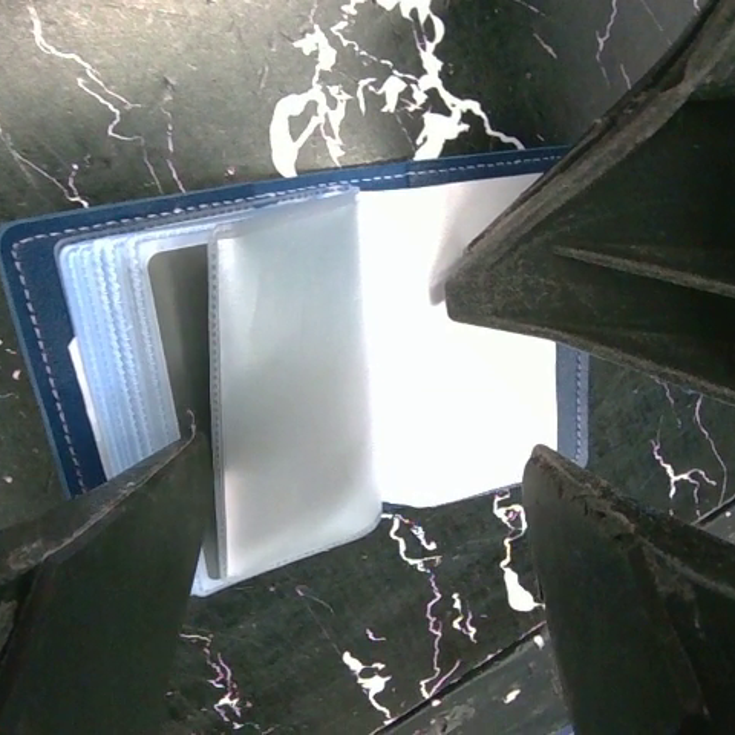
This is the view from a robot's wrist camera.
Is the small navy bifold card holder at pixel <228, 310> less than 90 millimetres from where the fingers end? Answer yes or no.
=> Yes
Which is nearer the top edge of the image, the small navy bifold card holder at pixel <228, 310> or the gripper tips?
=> The small navy bifold card holder at pixel <228, 310>
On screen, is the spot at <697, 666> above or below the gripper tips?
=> Below
